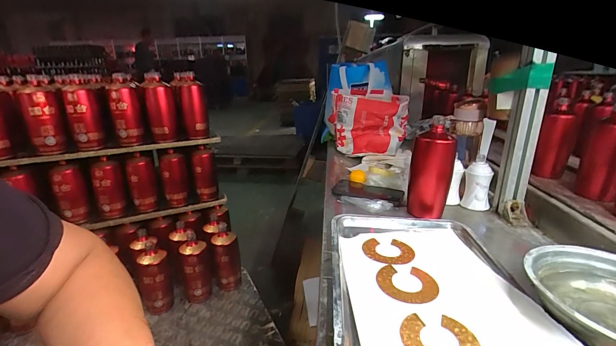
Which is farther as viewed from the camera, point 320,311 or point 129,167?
point 129,167

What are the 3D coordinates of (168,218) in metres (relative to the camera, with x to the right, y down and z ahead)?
(-0.487, 0.160, 1.091)

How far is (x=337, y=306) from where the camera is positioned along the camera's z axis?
37.4 cm

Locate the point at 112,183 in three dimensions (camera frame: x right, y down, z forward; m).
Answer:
(-0.613, 0.033, 0.981)

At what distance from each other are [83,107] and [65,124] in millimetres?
68

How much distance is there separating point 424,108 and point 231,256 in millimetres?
1289

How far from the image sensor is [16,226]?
22.9 centimetres

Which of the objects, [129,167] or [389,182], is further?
[129,167]

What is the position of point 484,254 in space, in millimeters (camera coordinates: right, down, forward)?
(292, 136, 518)

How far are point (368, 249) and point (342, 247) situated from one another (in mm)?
44

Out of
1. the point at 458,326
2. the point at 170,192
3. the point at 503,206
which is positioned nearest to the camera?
the point at 458,326

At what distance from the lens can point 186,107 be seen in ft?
3.328

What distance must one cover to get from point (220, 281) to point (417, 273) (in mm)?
702

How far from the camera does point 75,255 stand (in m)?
0.289

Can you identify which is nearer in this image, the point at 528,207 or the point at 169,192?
the point at 528,207

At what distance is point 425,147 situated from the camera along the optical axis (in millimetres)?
635

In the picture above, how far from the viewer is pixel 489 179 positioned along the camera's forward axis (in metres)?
0.702

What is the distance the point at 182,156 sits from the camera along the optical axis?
3.520ft

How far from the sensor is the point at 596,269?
444 mm

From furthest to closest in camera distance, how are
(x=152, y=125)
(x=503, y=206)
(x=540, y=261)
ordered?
(x=152, y=125), (x=503, y=206), (x=540, y=261)

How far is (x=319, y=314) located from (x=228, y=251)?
0.637m

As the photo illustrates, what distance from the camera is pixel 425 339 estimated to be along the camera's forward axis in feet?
1.163

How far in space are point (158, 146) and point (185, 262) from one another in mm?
378
